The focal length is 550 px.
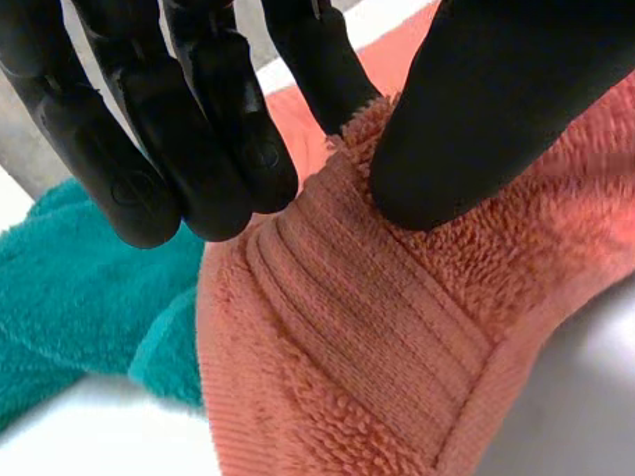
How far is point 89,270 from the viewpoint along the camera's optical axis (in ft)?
0.750

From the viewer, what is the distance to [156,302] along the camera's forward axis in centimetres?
20.5

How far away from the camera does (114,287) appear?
216 mm

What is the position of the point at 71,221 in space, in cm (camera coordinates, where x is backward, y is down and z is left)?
(-26.4, -0.8, 12.3)

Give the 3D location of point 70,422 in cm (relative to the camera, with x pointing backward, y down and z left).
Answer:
(-22.1, 7.8, 10.4)

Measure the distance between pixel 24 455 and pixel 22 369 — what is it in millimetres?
36

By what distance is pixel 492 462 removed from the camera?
0.393ft

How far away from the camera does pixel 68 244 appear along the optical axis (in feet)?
0.814

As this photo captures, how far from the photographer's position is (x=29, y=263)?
23.6 centimetres

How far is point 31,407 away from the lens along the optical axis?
0.244 metres

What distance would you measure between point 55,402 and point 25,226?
0.290 ft

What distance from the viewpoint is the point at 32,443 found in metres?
0.223

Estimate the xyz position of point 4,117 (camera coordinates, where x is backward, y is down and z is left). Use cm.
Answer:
(-60.4, -13.9, 36.0)

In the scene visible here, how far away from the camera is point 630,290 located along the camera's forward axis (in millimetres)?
133
